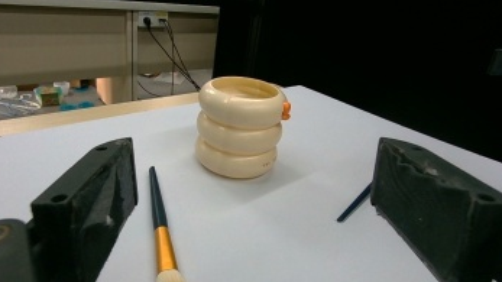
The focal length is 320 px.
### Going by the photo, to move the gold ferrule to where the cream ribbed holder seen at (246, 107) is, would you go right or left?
right

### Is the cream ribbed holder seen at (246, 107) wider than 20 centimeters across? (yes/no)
No

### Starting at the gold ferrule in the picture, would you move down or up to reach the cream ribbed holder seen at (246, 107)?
up

